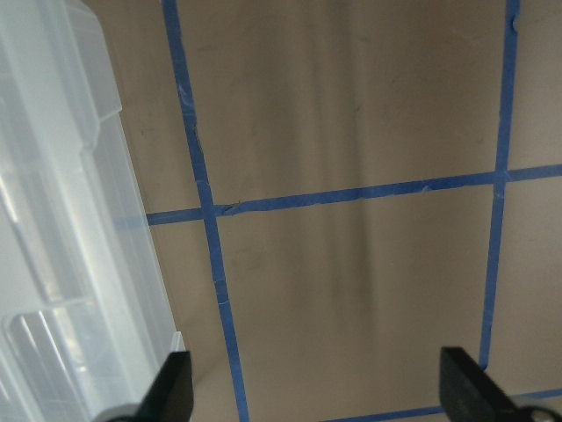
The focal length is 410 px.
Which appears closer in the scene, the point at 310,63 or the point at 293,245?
the point at 310,63

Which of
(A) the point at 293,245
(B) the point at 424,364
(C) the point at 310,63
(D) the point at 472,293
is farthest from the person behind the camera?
(B) the point at 424,364

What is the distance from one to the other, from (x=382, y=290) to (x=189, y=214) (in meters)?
0.18

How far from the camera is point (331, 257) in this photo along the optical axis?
0.34m

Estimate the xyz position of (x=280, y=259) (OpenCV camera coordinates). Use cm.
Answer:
(-0.2, 4.1, 34.1)

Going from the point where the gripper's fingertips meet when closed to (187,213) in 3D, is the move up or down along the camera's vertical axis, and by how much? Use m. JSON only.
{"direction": "up", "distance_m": 0.056}

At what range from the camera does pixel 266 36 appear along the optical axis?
0.28 meters

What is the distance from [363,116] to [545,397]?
353mm

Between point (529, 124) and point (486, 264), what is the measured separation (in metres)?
0.12

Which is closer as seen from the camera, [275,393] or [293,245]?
[293,245]

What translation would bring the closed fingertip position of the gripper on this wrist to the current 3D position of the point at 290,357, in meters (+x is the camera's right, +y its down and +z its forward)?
(-0.005, 0.077, 0.216)

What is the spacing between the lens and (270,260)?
1.117 ft

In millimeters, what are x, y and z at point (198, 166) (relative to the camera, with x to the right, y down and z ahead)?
(-64, -34, 309)

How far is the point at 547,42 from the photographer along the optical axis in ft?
0.96

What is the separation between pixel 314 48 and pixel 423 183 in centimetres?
13.4

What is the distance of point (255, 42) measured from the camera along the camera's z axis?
28.2 centimetres

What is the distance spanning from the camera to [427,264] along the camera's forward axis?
0.35 metres

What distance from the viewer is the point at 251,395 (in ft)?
1.27

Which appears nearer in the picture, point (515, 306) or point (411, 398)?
point (515, 306)

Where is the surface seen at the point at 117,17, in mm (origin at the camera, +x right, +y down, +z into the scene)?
(-110, -129, 270)

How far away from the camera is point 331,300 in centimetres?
35.8

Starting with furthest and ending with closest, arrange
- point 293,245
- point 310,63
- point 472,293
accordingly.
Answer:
point 472,293 → point 293,245 → point 310,63

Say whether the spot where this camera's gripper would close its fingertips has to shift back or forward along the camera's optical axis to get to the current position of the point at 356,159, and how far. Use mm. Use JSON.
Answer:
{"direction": "forward", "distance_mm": 155}

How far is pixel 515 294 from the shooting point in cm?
36.8

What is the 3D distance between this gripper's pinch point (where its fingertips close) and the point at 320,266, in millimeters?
187

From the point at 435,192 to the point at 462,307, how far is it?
4.57 inches
